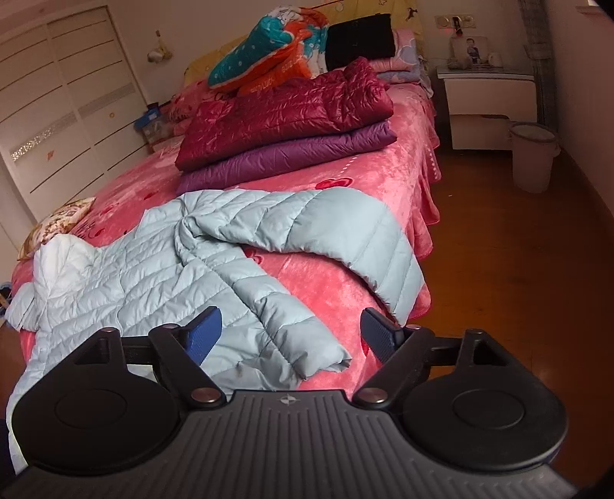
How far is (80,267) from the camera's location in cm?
42.3

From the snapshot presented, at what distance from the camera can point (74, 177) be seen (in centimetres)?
192.9

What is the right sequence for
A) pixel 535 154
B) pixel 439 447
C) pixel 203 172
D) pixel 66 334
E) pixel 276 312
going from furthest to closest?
pixel 535 154 > pixel 203 172 > pixel 66 334 > pixel 276 312 > pixel 439 447

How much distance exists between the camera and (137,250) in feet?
1.410

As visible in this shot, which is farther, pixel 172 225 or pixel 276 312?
pixel 172 225

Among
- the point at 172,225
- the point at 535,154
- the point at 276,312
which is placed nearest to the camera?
the point at 276,312

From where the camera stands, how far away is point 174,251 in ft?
1.372

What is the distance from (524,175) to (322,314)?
4.099 ft

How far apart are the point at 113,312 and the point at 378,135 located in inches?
22.31

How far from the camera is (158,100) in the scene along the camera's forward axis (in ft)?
7.774

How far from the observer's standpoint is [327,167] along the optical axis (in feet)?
1.828

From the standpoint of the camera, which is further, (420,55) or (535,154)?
(420,55)

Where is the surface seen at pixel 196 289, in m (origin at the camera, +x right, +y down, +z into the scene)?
(-0.121, 0.049, 0.322)

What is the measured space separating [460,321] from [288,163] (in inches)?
24.21

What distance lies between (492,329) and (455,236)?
1.381ft

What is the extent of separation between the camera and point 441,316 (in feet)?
2.371

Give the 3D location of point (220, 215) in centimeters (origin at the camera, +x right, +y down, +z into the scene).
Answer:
(-12.1, -5.0, 42.8)

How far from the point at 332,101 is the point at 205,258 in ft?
1.348

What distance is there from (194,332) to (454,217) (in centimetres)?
114.8

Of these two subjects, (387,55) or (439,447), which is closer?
(439,447)

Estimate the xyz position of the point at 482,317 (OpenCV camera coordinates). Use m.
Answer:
(0.516, 0.194, 0.669)

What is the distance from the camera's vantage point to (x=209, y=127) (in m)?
0.653

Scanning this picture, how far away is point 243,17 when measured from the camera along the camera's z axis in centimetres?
155.5
